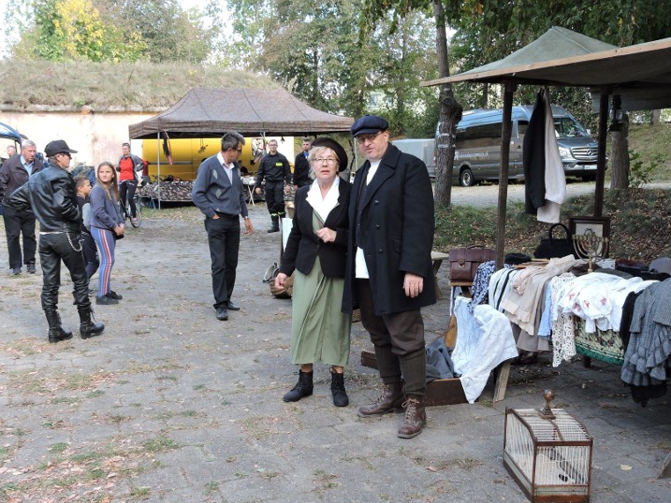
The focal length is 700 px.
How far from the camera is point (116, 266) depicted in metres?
10.6

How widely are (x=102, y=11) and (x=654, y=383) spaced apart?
5031 cm

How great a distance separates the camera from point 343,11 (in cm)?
3296

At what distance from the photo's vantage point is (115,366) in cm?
574

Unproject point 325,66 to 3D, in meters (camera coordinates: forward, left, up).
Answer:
(34.71, 0.51, 9.18)

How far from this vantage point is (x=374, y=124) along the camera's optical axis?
425cm

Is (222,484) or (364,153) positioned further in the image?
(364,153)

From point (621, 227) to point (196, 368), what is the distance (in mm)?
7588

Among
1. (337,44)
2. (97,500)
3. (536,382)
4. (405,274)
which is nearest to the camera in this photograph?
(97,500)

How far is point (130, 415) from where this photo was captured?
4666mm

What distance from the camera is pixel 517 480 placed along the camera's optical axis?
12.0 ft

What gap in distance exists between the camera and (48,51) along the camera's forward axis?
1499 inches

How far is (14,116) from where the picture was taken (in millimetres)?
23497

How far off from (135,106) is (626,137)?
17.9 meters

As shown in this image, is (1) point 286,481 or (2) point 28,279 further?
(2) point 28,279

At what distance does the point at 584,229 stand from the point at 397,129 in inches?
1206

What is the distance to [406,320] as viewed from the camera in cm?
431

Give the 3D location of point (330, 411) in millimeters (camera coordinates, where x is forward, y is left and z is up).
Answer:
(4724, 32, -1073)

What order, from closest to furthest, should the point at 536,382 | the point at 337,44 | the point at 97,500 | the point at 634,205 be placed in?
the point at 97,500 → the point at 536,382 → the point at 634,205 → the point at 337,44

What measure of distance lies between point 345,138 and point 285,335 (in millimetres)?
29029

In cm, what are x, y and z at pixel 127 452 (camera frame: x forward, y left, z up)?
(406, 120, -116)

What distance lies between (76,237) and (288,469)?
3.60m

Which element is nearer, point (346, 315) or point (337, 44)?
point (346, 315)
